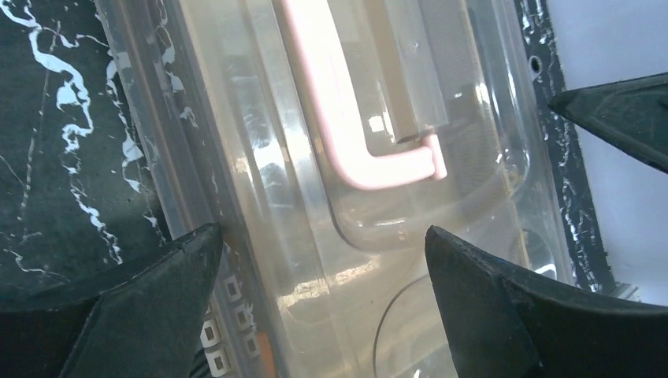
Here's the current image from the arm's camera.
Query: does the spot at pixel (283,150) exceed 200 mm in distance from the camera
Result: no
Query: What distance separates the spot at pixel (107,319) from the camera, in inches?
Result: 2.8 in
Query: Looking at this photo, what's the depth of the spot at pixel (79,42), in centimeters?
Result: 27.7 cm
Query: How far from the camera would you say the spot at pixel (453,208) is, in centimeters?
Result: 16.9 cm
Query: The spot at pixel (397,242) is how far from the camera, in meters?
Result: 0.151 m
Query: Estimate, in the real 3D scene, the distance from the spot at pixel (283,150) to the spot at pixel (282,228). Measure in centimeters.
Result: 3.0 cm
